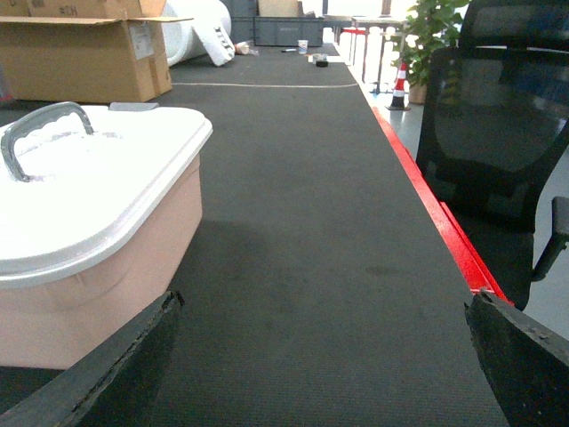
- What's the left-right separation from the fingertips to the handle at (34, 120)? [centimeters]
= left: 24.5
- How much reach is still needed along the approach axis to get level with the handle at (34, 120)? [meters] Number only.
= 0.243
